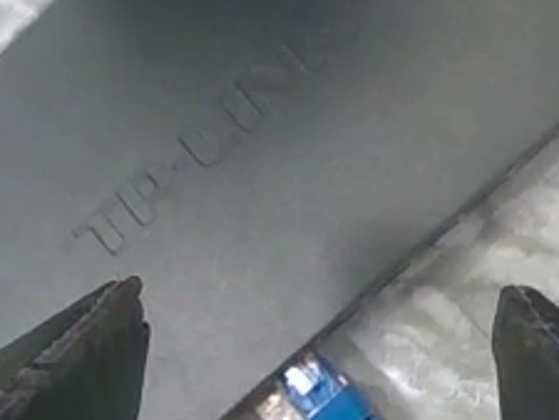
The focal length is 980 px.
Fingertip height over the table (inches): 3.4
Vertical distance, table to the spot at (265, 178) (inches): 1.0
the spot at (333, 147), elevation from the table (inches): 1.0
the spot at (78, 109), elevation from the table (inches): 1.0
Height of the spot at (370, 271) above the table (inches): 1.0
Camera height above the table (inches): 9.1
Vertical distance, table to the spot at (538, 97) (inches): 1.0
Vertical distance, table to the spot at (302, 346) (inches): 0.9
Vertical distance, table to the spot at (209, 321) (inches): 1.0
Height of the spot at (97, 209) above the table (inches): 1.0
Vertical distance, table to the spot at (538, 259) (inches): 0.0
